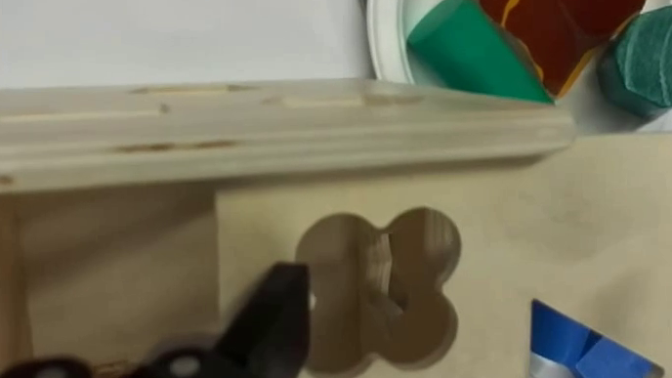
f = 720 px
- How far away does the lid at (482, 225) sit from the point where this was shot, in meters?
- approximately 0.171 m
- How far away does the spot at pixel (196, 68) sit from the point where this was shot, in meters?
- approximately 0.265 m
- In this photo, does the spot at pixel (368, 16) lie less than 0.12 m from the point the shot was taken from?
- no
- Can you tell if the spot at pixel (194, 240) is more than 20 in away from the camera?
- no
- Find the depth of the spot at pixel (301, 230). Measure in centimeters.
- approximately 15.6 cm
